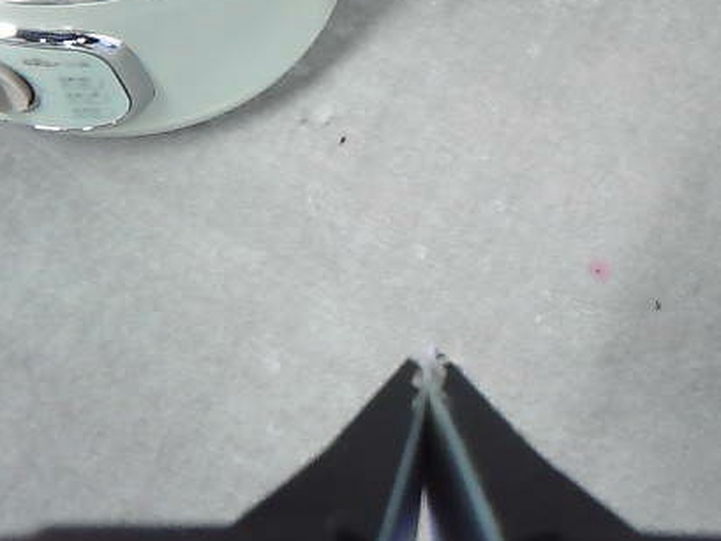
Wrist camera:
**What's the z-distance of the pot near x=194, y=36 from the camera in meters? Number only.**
0.349

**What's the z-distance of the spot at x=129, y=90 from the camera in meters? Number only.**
0.358

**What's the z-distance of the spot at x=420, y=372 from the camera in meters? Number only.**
0.123

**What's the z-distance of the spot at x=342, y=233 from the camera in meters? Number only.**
0.428

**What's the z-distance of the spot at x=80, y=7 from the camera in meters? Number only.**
0.314

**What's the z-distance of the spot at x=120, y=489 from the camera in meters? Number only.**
0.389

